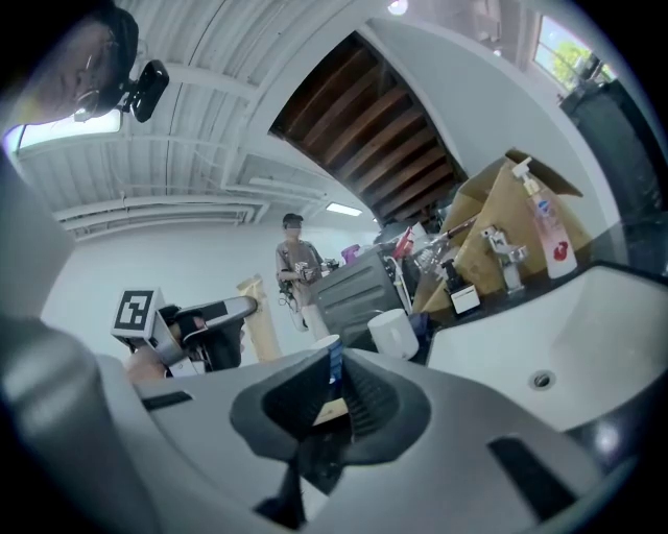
Q: At which pixel can you see any cup, and how far away, in metres?
A: <323, 342>, 0.32m
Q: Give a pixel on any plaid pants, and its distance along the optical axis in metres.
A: not in this picture
Q: How far back from the lens is point <230, 192>?
A: 1.61m
